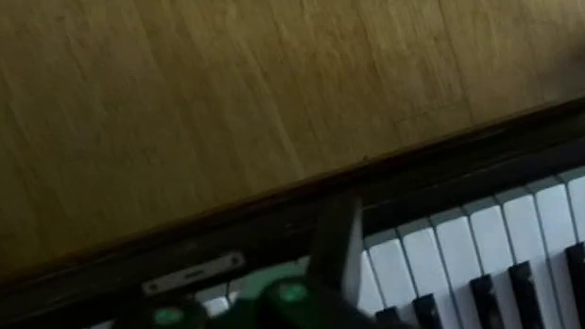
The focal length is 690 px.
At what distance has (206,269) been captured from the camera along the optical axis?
18.77 inches

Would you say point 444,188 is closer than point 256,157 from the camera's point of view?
Yes

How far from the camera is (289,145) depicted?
1229mm

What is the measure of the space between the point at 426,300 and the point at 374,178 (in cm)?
9.6

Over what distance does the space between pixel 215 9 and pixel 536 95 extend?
0.577m

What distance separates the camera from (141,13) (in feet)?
3.845

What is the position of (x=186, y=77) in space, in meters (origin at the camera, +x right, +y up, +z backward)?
(-0.171, 0.146, -1.199)

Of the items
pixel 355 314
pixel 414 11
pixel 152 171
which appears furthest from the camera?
pixel 152 171

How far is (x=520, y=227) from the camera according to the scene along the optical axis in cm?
45.1

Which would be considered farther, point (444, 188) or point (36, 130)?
point (36, 130)

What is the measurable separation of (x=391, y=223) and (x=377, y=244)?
2.1cm

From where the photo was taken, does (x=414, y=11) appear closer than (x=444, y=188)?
No

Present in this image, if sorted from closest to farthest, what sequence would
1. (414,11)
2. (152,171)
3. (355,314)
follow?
(355,314)
(414,11)
(152,171)

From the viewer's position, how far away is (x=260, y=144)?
1.229 metres

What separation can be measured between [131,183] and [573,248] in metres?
0.918

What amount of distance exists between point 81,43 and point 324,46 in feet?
1.270

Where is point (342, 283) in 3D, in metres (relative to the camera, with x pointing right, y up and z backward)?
(0.009, -0.022, -0.128)

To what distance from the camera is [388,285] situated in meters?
0.462

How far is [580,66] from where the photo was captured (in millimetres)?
1192

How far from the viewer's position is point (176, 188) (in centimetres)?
125.1

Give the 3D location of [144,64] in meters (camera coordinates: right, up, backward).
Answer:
(-0.237, 0.164, -1.194)

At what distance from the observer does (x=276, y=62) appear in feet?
3.904

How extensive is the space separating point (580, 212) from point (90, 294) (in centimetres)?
33.1
